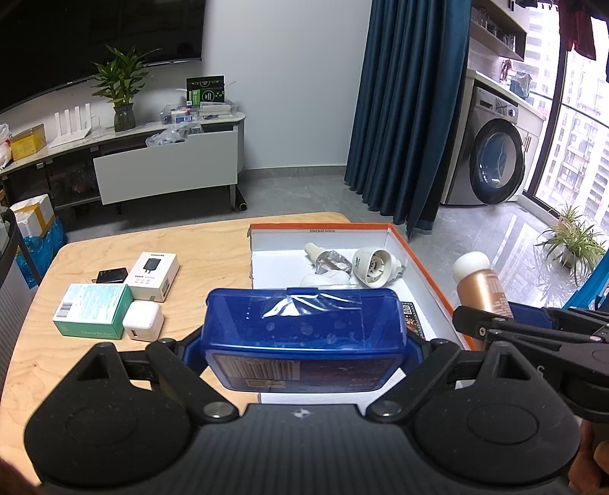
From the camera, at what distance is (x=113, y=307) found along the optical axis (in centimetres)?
27.7

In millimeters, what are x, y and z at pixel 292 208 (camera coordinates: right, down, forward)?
(-57, -256, 1404)

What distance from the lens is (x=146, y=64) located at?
963mm

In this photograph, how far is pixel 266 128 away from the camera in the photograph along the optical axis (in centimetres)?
149.4

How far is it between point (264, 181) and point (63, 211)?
3.885 feet

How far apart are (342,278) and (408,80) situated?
3.850 feet

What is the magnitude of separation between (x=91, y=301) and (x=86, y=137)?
1.199 metres

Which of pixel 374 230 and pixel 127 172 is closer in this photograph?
pixel 374 230

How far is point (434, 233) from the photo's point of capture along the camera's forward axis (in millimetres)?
1369

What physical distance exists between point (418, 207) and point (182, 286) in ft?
3.529

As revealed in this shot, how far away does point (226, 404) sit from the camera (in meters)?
0.062

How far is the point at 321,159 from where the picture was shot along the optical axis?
5.690 ft

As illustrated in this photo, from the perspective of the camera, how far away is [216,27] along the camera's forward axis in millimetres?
1021

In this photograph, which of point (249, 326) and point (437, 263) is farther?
point (437, 263)

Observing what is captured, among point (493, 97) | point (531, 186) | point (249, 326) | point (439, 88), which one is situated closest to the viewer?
point (249, 326)

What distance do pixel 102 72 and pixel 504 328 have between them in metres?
1.436

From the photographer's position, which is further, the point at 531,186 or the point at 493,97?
the point at 531,186

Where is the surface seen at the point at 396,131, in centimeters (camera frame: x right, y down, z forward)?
(44.6, -61.7, 121.3)

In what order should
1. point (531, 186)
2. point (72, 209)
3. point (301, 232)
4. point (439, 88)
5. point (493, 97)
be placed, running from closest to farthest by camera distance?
1. point (301, 232)
2. point (439, 88)
3. point (72, 209)
4. point (493, 97)
5. point (531, 186)

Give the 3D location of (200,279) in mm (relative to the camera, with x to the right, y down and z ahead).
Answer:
(-144, 27, 378)

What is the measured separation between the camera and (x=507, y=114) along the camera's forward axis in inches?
53.24

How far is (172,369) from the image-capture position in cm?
7.6

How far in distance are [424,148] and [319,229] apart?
38.62 inches
